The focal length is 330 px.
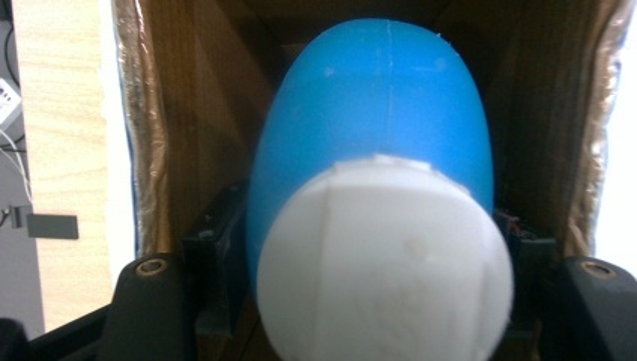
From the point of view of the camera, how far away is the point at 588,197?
7.0 cm

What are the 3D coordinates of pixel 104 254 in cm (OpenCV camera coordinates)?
(-18.9, 6.6, 28.6)

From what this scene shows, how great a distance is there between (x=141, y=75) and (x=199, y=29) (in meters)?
0.035

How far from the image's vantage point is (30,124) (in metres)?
0.272

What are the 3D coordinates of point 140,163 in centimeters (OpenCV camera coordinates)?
(-4.1, -0.4, 7.5)

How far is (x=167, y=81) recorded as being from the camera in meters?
0.080

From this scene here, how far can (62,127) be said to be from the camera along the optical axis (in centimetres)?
27.0

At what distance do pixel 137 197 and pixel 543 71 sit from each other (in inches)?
4.02

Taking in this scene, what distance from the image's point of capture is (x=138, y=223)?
0.214ft

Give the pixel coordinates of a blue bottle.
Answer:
(376, 113)

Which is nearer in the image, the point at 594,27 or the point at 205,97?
the point at 594,27

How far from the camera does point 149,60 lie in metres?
0.072

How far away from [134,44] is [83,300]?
12.50 inches

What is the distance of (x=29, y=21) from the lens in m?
0.257

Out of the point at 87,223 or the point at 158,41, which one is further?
the point at 87,223

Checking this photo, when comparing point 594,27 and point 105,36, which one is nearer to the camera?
point 594,27

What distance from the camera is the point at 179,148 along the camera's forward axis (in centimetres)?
8.7
